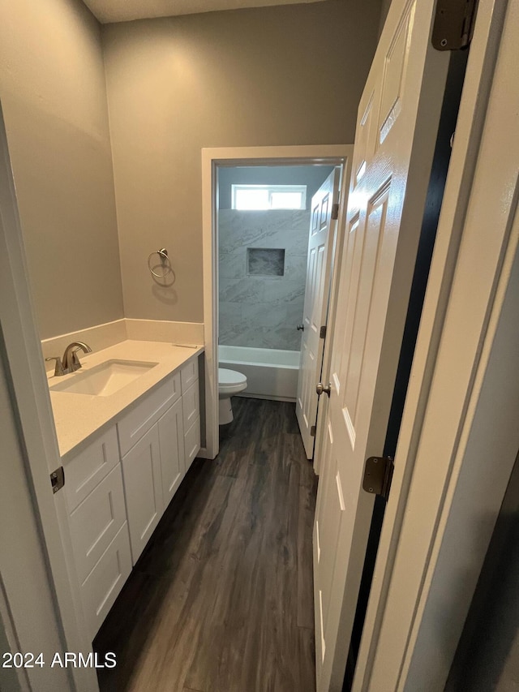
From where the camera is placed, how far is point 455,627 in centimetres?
46

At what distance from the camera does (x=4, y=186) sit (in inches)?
19.5

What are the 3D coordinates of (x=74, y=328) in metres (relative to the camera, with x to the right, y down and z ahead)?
(-1.05, -0.10, 1.63)

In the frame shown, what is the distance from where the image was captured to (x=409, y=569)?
478 mm

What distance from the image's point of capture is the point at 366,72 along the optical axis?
1.51 meters

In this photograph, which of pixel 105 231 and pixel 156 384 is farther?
pixel 105 231

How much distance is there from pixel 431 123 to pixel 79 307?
70.1 inches

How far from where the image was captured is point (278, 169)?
3.36 meters

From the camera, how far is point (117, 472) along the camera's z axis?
3.70 feet

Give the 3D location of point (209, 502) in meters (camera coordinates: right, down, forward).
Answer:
(-0.31, 0.98, 1.81)

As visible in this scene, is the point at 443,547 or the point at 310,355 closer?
the point at 443,547

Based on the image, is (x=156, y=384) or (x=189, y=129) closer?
(x=156, y=384)

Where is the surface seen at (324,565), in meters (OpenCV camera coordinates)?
(0.24, 0.79, 1.04)

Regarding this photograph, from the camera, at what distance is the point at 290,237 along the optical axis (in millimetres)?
3439

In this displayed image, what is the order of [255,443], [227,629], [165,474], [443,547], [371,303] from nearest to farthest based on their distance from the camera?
[443,547]
[371,303]
[227,629]
[165,474]
[255,443]

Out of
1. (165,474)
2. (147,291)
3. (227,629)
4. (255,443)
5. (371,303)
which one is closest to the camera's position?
(371,303)

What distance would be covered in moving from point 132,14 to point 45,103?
75cm

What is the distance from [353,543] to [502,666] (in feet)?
0.95

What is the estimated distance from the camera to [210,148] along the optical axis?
1689 millimetres

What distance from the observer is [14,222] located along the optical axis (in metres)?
0.52

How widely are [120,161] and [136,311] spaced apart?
3.11 feet

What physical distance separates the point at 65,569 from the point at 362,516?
2.35 ft

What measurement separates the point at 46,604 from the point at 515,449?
972mm
